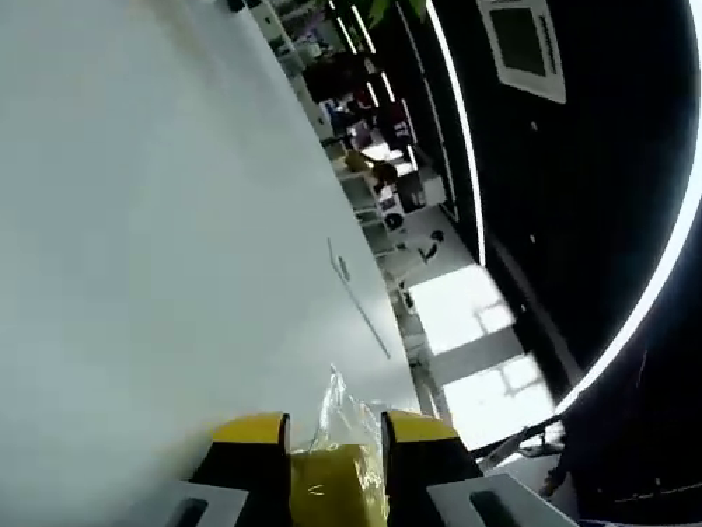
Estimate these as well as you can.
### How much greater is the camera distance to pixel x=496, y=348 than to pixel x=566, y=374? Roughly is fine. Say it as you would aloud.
One hundred forty-nine centimetres.

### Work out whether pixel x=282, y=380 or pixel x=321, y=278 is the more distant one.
Pixel x=321, y=278.

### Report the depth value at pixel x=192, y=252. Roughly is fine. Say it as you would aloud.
Eleven centimetres.

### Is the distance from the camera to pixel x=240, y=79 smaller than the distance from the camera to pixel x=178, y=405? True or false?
False.

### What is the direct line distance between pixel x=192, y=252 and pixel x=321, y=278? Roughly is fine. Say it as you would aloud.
Twenty centimetres.

